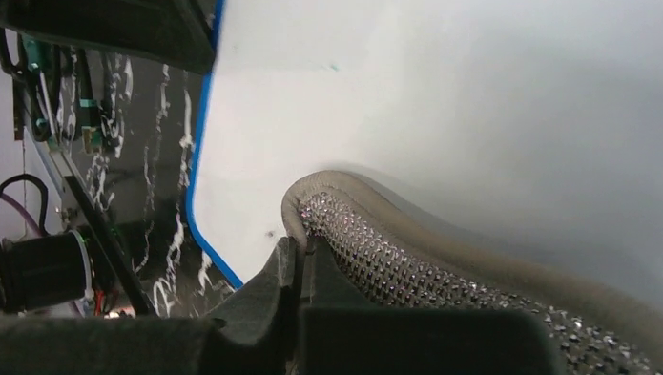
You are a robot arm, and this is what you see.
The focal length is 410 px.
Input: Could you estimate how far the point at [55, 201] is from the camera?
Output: 0.462 meters
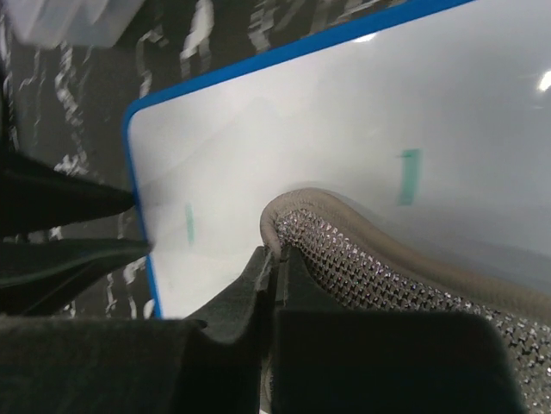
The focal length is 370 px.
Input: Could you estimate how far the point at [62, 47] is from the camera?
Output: 0.262 meters
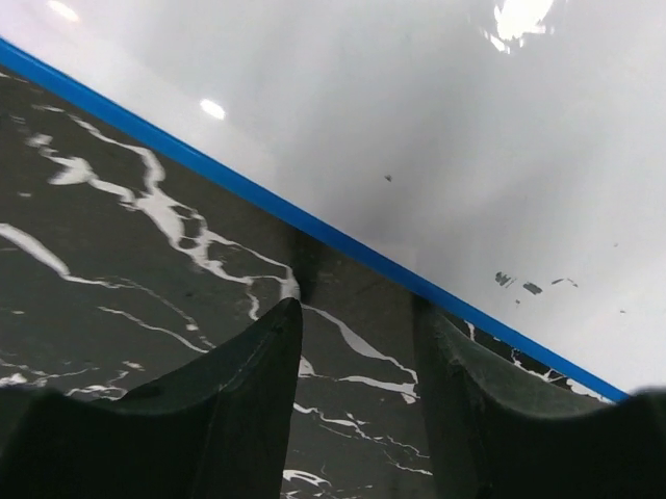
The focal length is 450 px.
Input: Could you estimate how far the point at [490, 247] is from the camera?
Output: 0.128 meters
